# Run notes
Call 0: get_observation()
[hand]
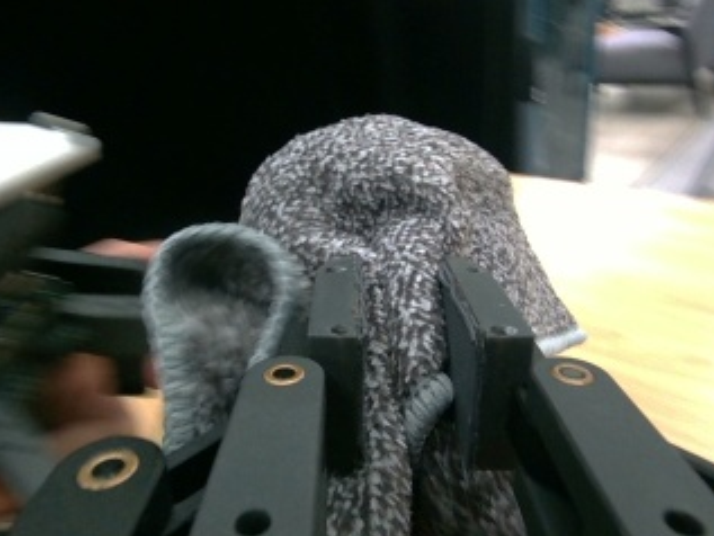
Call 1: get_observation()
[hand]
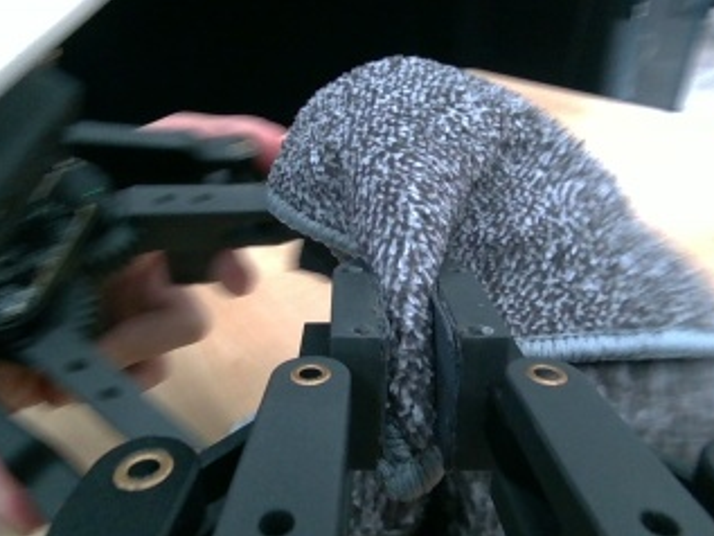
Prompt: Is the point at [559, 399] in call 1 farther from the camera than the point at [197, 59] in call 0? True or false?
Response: False

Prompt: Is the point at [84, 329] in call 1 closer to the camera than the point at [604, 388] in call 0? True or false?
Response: False

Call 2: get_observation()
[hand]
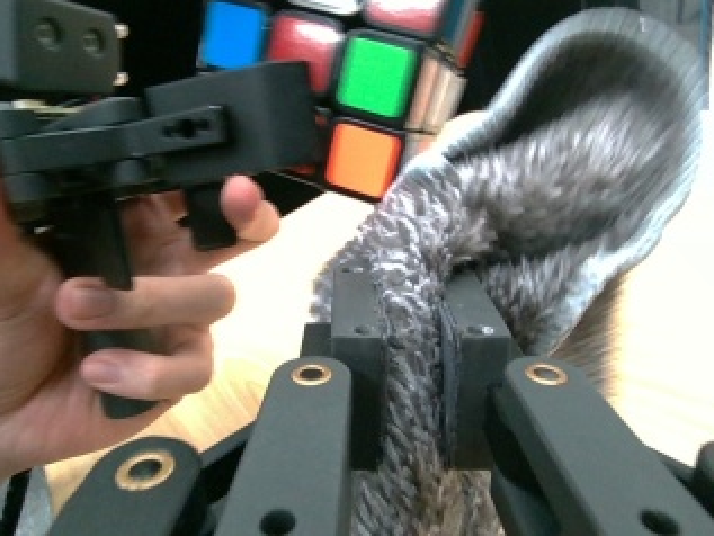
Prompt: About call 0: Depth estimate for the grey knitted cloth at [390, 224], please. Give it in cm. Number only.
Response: 11.5

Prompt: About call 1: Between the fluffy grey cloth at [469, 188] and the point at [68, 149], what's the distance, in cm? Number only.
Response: 10.8

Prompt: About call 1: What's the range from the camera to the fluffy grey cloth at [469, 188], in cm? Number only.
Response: 9.7

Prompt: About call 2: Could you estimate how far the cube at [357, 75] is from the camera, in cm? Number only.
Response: 10.8

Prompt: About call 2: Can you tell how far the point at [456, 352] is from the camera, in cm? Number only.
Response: 7.9

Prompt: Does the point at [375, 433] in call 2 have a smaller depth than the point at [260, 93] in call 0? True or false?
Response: True

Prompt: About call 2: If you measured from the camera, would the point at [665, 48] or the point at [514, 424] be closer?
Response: point at [514, 424]

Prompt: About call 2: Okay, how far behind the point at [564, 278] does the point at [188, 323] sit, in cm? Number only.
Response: 7.8

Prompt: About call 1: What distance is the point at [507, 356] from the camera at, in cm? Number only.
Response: 7.3

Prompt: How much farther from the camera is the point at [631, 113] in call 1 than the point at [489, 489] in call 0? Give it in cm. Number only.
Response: 38.8

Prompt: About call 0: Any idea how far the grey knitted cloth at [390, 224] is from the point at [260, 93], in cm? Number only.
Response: 122.7

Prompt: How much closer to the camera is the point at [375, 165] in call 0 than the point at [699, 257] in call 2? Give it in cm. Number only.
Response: 16.7

